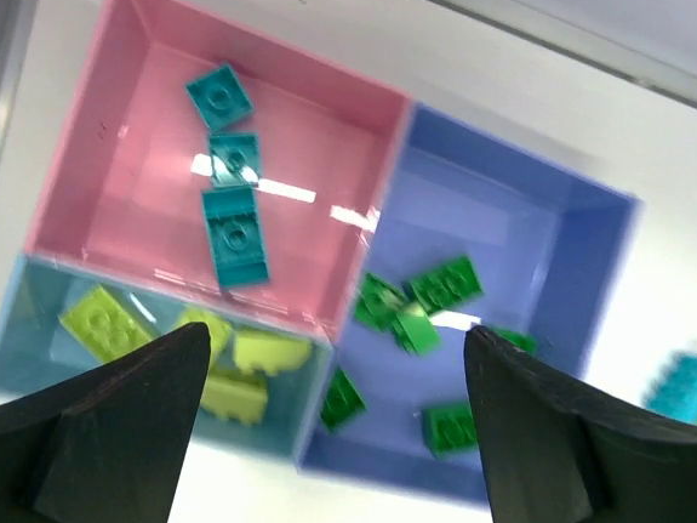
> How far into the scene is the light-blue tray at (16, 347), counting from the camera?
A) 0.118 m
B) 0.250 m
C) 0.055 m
B)
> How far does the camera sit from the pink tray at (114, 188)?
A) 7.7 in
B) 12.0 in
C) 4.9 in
B)
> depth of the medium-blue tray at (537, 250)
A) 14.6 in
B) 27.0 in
A)
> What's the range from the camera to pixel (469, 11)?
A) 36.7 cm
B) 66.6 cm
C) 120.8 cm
A)
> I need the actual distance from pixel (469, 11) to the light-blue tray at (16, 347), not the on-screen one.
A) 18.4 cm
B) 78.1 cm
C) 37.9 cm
C)
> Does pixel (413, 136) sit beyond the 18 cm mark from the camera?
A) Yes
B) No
A)
